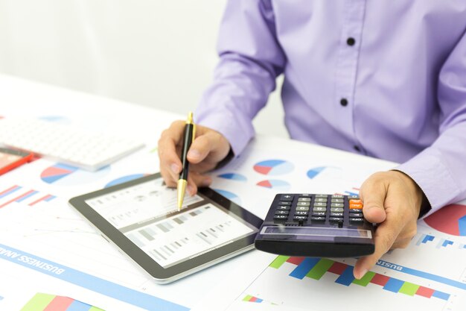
| the shirt cuff at (431, 178) camera depth | 107.5 centimeters |
| physical length of the tablet | 21.8 centimeters |
| the black pen barrel longest visible dimension | 7.1 centimeters |
